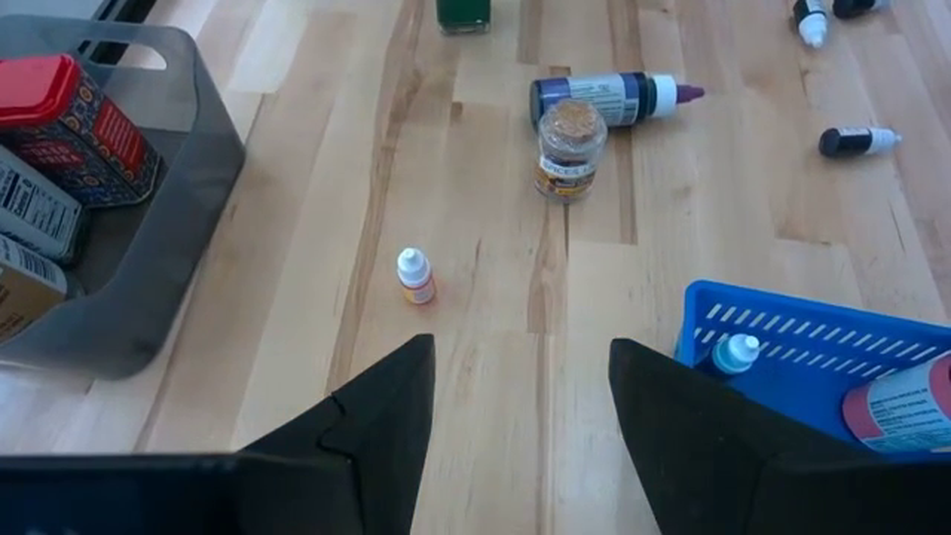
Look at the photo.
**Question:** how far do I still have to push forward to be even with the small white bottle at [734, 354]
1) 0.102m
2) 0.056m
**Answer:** 1

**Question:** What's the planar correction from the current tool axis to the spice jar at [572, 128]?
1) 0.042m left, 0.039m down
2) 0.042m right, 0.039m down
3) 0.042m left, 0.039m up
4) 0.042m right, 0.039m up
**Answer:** 4

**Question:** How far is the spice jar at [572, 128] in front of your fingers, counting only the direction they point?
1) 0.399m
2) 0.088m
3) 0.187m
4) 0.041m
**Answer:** 3

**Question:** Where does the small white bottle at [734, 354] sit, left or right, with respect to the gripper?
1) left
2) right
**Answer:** 2

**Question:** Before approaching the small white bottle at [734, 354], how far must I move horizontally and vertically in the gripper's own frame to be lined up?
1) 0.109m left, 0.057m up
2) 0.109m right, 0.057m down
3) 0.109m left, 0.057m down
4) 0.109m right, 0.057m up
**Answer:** 2

